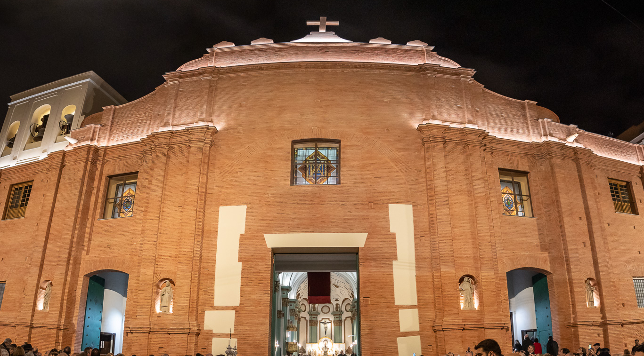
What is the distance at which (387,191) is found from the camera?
15898mm

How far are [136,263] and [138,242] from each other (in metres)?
0.74

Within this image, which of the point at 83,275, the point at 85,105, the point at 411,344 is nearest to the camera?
the point at 411,344

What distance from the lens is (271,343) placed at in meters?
14.8

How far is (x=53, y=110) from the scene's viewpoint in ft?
70.3

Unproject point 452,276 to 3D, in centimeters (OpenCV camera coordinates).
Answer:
(407, 306, 1495)

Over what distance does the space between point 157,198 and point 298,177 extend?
4.95 m

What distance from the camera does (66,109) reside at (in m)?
21.6

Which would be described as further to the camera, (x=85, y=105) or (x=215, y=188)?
(x=85, y=105)

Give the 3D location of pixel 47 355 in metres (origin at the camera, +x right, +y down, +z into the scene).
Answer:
(-7.24, 4.68, 12.35)

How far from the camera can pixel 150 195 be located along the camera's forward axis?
53.9 ft

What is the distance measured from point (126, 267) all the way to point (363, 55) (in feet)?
37.5

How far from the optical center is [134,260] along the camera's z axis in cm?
1598

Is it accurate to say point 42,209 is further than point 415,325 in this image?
Yes

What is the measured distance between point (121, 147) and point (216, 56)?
5.14 m

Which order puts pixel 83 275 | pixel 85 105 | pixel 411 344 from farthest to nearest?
pixel 85 105 → pixel 83 275 → pixel 411 344

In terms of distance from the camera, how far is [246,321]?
14483 mm

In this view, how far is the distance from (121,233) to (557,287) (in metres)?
15.2

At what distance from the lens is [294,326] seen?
31.2m

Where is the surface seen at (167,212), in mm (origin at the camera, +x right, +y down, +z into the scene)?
(-5202, 1157, 15931)

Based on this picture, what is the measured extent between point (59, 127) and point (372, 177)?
1425cm

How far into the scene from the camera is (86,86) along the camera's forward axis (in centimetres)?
2129
